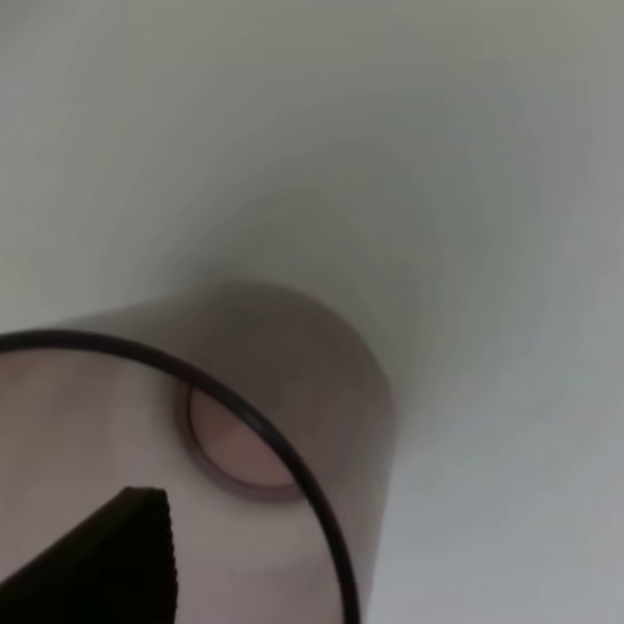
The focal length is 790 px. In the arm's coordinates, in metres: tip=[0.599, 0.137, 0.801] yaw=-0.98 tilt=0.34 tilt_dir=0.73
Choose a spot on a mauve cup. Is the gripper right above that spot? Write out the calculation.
Mauve cup: pixel (259, 490)
Going straight down, the gripper lands at: (425, 417)
Gap right in the picture ≈ -0.042 m
Gap up in the picture ≈ -0.018 m
Picture right, in the arm's axes = (cos(yaw), sin(yaw)) = (cos(-0.98), sin(-0.98)) = (0.557, -0.830)
Picture up, in the arm's axes = (-sin(yaw), cos(yaw)) = (0.830, 0.557)
Move = gap right × picture right + gap up × picture up = -0.042 × (0.557, -0.830) + (-0.018) × (0.830, 0.557) = (-0.038, 0.025) m
Target = tip + move = (0.599, 0.137) + (-0.038, 0.025) = (0.561, 0.162) m
Length of the move = √((-0.038)² + 0.025²) = 0.045 m
Lined up (within 0.02 m)? 0.045 ≥ 0.02, so no
